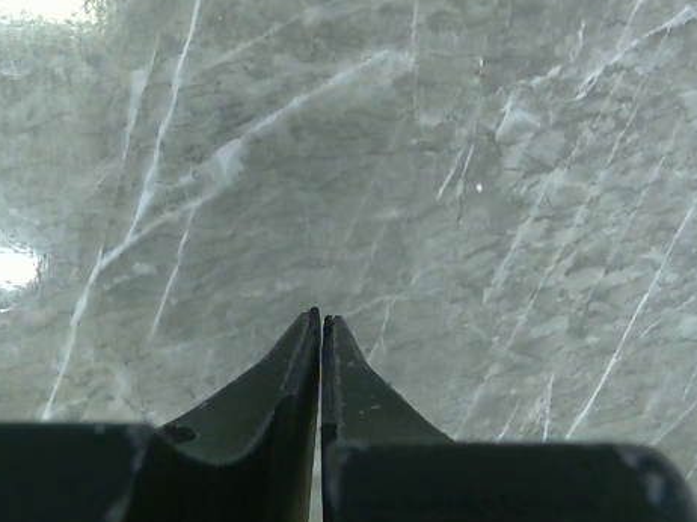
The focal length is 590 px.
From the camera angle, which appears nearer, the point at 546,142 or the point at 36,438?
the point at 36,438

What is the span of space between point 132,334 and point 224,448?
191 millimetres

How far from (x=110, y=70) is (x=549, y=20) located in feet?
0.640

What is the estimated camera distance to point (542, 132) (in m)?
0.289

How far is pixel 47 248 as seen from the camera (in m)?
0.224

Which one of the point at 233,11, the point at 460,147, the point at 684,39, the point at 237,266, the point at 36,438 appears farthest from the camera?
the point at 684,39

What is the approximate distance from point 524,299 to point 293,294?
0.128 m

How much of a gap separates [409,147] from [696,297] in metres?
0.224

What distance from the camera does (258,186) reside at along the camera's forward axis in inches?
9.69

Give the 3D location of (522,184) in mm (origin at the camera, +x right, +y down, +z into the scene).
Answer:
(87, -38, 294)

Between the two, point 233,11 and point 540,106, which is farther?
point 540,106

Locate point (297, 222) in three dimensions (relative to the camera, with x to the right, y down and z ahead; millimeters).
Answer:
(-22, -17, 257)

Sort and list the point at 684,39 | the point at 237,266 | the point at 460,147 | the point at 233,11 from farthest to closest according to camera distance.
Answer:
the point at 684,39 → the point at 460,147 → the point at 237,266 → the point at 233,11

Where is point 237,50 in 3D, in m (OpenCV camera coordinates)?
(-0.043, -0.082, 0.228)

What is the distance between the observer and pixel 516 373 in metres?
0.328

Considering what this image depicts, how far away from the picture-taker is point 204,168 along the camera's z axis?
0.236 m

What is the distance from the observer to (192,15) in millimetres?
219

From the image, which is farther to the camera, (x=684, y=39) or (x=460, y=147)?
(x=684, y=39)

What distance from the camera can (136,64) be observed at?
0.217 m

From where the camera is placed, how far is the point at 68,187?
8.67 inches

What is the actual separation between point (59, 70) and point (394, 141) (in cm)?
13.6

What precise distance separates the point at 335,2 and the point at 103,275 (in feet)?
0.471

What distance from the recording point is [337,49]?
0.242 meters
